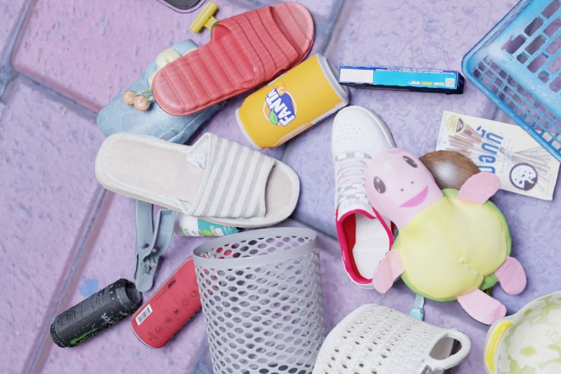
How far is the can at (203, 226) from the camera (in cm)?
97.9
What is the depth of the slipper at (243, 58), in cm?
93.4
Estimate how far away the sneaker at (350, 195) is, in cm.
88.8
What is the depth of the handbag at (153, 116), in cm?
98.6
